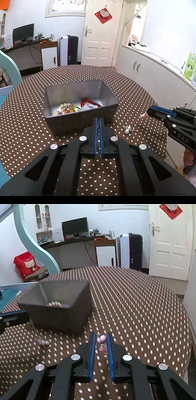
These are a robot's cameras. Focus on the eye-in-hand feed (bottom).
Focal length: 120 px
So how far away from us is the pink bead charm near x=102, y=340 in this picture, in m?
0.127 m.
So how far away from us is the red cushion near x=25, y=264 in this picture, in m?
1.552 m.
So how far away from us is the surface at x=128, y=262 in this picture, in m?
1.655 m.
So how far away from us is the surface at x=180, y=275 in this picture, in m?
1.799 m.
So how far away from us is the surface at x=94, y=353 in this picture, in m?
0.086 m.
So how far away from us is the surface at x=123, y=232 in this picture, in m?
1.774 m.
